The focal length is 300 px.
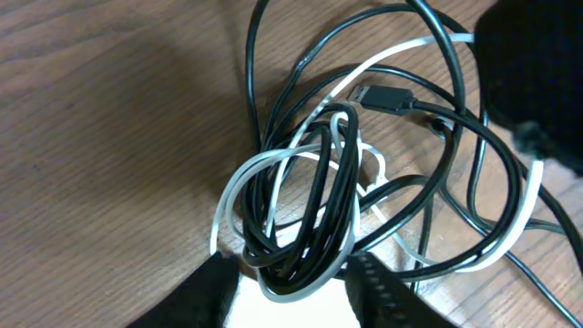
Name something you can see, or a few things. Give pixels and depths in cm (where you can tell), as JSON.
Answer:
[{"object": "black plug", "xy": [383, 96], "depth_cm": 17.7}, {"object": "black cable", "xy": [342, 189]}, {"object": "white cable", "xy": [231, 186]}]

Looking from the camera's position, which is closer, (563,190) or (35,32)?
(35,32)

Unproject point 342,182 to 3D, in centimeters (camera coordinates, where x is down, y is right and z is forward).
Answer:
(0.6, 1.7, 10.3)

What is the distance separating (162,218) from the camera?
17.1cm

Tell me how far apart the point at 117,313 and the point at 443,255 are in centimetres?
20.5

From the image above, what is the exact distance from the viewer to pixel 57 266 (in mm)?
161

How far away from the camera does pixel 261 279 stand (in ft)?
0.38

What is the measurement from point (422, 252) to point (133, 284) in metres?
0.18

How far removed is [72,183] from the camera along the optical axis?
16.4 cm

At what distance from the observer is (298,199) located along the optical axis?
0.18 m

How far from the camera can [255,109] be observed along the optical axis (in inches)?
6.99

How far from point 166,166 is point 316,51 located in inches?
4.55

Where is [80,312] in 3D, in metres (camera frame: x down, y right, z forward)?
(0.082, -0.118, 0.163)

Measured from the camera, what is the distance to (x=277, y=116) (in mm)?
181

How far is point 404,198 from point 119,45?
19.9cm

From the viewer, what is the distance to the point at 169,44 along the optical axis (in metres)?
0.17

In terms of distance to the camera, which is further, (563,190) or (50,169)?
(563,190)

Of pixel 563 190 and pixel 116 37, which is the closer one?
pixel 116 37
